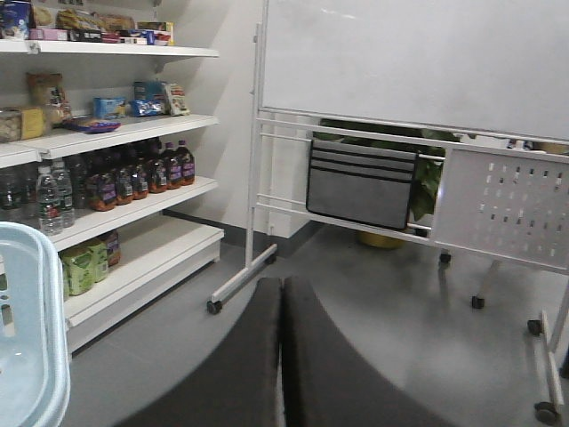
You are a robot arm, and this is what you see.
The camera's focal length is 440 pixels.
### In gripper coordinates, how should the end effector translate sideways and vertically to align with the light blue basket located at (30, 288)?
Left: 202 mm; down: 126 mm.

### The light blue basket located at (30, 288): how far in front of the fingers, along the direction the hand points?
212 mm.

